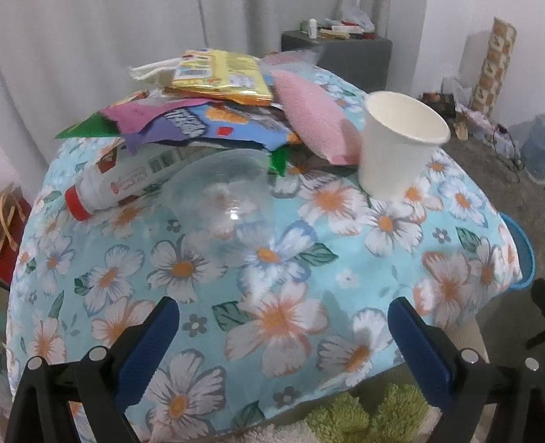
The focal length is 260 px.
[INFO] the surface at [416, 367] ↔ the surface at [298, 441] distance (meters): 0.176
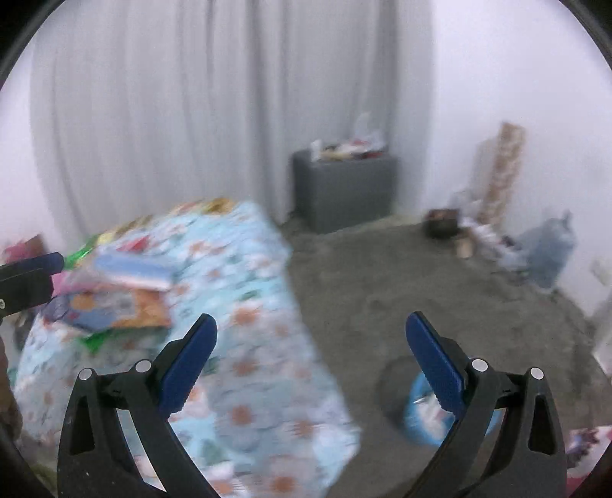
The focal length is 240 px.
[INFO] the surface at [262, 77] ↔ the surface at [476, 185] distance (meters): 1.577
